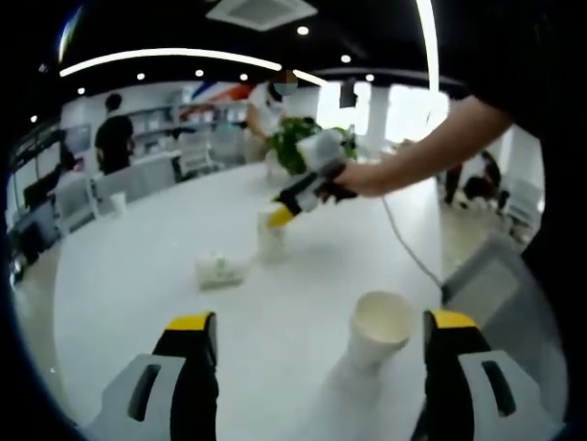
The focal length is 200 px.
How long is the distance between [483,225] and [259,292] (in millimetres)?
3666

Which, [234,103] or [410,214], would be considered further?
[234,103]

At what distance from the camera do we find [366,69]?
3520 millimetres

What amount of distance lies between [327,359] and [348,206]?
560 mm

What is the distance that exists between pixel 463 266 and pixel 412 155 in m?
0.258

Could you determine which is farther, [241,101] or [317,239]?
[241,101]

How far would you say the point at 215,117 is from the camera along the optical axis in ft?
13.841

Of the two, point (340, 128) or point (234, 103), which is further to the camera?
point (234, 103)

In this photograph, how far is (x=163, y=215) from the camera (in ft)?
2.088

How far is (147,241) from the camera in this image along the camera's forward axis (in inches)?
19.05

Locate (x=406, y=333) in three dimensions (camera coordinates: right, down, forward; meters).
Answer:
(0.110, 0.113, 0.158)

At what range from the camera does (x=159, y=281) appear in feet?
1.147

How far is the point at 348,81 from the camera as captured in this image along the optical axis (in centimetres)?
185.8

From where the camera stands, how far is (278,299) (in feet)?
1.092

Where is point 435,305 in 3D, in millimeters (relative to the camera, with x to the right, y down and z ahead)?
(263, 160, 291)

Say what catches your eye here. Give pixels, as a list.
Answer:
- cable (409, 250)
- green plant (296, 140)
- grey chair (490, 269)

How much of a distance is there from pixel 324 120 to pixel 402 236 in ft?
17.672

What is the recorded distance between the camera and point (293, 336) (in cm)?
26.5
